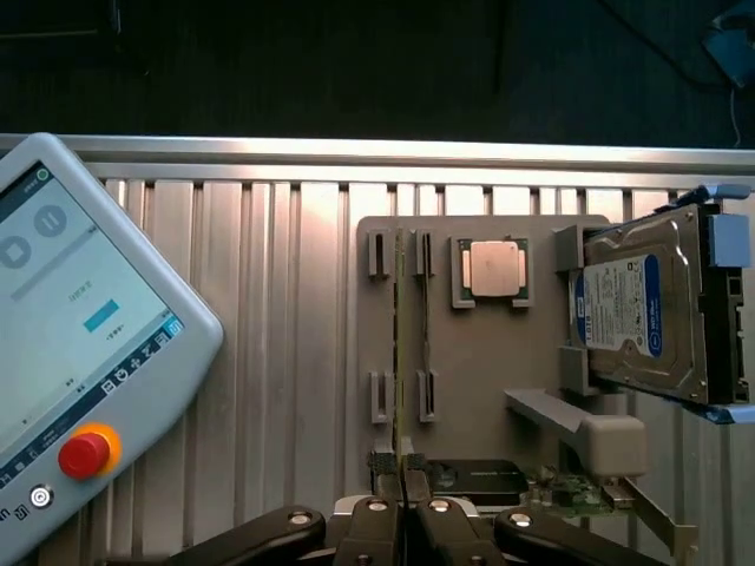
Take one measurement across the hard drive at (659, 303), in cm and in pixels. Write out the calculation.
Physical size ≈ 10.1 cm
Opposite edges: (659, 214), (659, 394)
Apparent size = 394 - 214 = 180 px
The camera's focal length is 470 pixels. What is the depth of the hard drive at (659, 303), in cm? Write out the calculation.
Distance = focal length × physical size / apparent size = 470 × 10.1 / 180 = 26.4 cm
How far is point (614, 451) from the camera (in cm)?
23.2
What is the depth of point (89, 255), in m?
0.33
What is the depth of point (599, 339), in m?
0.32
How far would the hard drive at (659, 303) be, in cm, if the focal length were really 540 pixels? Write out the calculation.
Distance = focal length × physical size / apparent size = 540 × 10.1 / 180 = 30.3 cm
